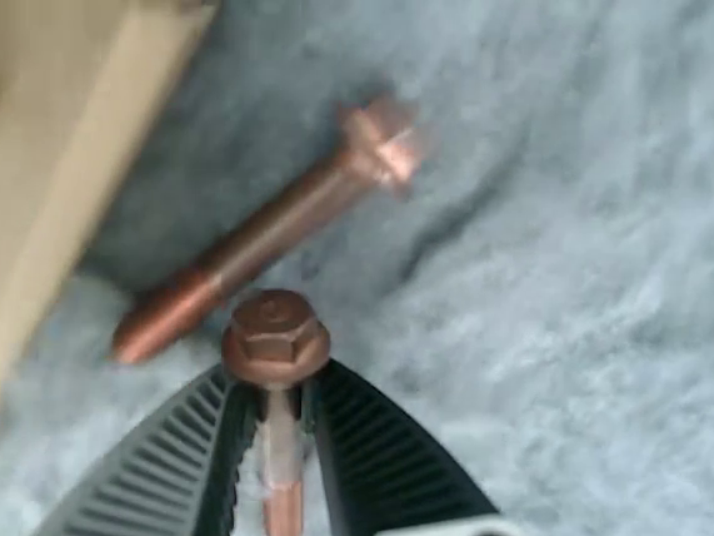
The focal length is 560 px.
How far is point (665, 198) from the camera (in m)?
0.131
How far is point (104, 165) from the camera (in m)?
0.086
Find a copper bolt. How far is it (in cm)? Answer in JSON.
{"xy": [378, 155], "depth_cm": 11.2}
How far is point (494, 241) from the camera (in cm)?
13.4
